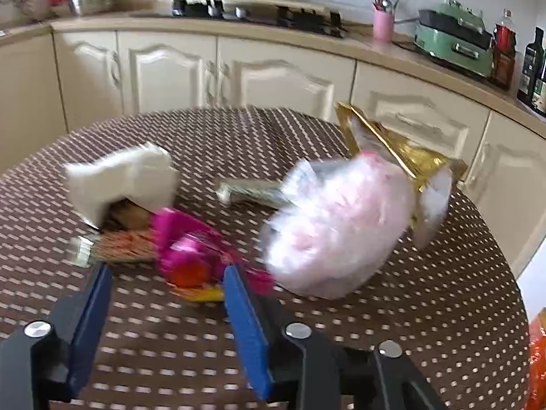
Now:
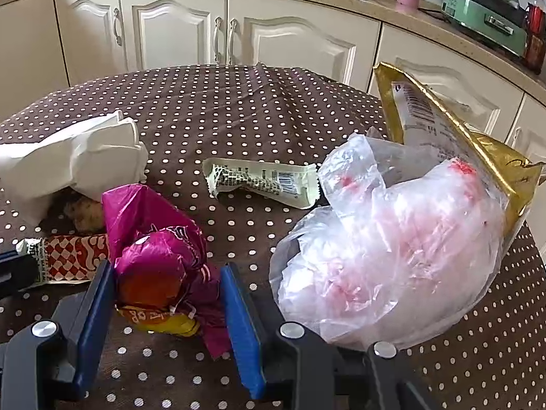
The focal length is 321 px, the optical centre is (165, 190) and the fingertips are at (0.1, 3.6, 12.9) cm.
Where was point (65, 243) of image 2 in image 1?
[117, 235]
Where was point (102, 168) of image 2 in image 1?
[150, 183]
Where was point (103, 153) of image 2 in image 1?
[150, 172]
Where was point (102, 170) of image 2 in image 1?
[150, 184]
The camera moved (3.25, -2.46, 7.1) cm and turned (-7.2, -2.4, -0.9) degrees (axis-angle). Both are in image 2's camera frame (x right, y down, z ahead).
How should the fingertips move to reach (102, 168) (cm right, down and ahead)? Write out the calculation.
Match in image 1: (150, 183)
Lens distortion: small
Corrected for the turn = (150, 183) rotated by (7.2, 2.4, 0.9) degrees = (164, 142)
Parallax in x = 164 - 102 = 62 px
Pixels from centre = 164 - 165 = -1 px
Depth = (focal length · move right - pixels from centre · move ahead) / parallax = (321 · 3.25 - (-1) · 7.1) / 62 = (1043.25 - (-7.1)) / 62 = 1050.35 / 62 = 16.9 cm
Right of the camera = (x - centre x) · depth / focal length = (102 - 165) · 16.9 / 321 = -3.3 cm
Down from the camera = (y - centre y) · depth / focal length = (168 - 190) · 16.9 / 321 = -1.2 cm
From the fingertips = (right, down, depth) - fingertips = (-3.3, -1.2, 16.9) - (0.1, 3.6, 12.9) = (-3.4, -4.8, 4.0) cm
Is that point where the fingertips would close? no
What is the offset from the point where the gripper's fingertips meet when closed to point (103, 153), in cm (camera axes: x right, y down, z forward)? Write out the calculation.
Match in image 1: (150, 172)
Lens distortion: small
Corrected for the turn = (150, 172) rotated by (7.2, 2.4, 0.9) degrees = (164, 131)
Parallax in x = 164 - 103 = 61 px
Pixels from centre = 164 - 165 = -1 px
Depth = (focal length · move right - pixels from centre · move ahead) / parallax = (321 · 3.25 - (-1) · 7.1) / 61 = (1043.25 - (-7.1)) / 61 = 1050.35 / 61 = 17.2 cm
Right of the camera = (x - centre x) · depth / focal length = (103 - 165) · 17.2 / 321 = -3.3 cm
Down from the camera = (y - centre y) · depth / focal length = (153 - 190) · 17.2 / 321 = -2.0 cm
From the fingertips = (right, down, depth) - fingertips = (-3.3, -2.0, 17.2) - (0.1, 3.6, 12.9) = (-3.4, -5.6, 4.3) cm
Is that point where the fingertips would close? no
